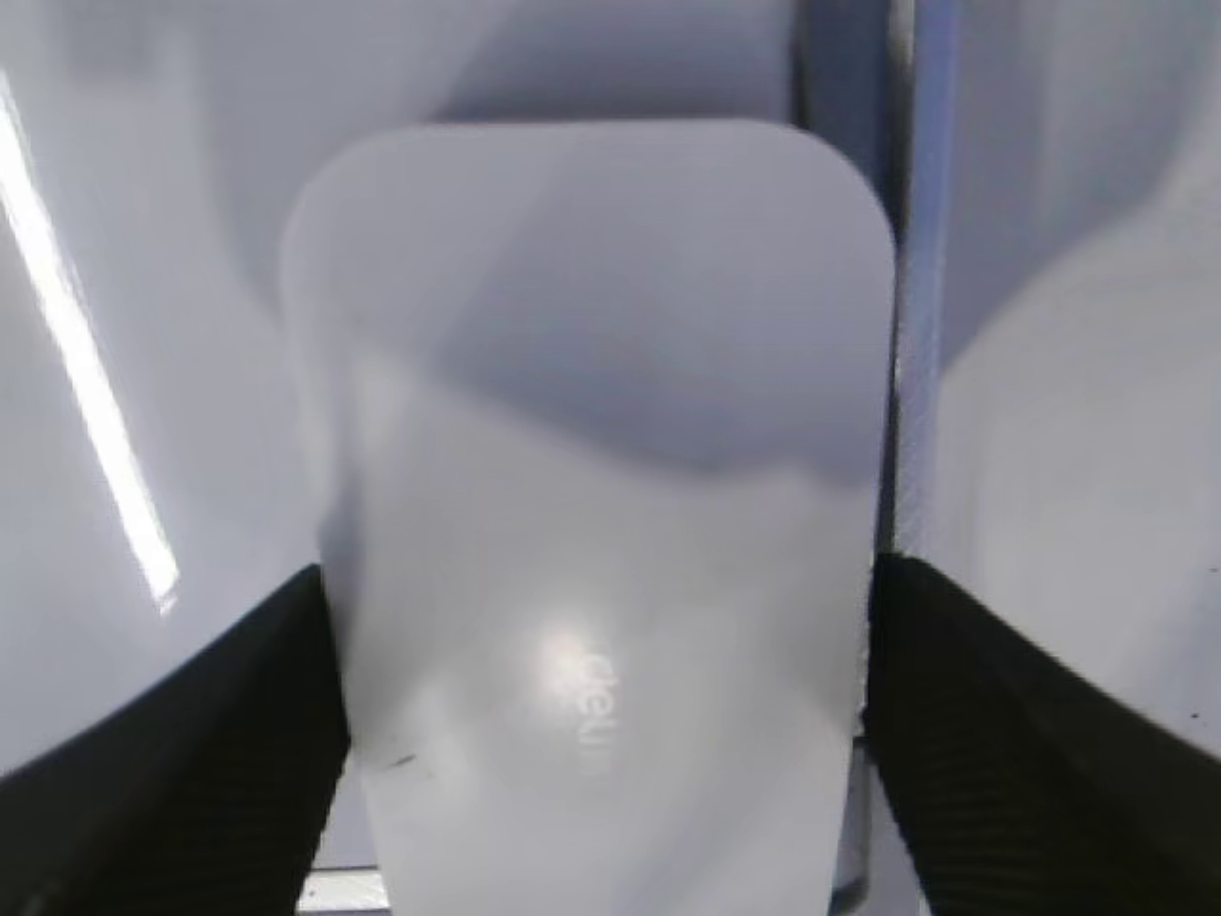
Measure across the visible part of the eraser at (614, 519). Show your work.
True size ≈ 6.1 cm
Edge pixels: (327, 519), (874, 519)
Size in the image = 874 - 327 = 547 px
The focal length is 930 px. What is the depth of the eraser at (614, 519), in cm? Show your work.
Distance from the camera = focal length · true size / size in the image = 930 · 6.1 / 547 = 10.4 cm
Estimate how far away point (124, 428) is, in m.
0.145
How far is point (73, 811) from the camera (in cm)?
6.9
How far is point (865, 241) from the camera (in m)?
0.095
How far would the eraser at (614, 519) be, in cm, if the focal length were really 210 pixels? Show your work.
Distance from the camera = focal length · true size / size in the image = 210 · 6.1 / 547 = 2.3 cm
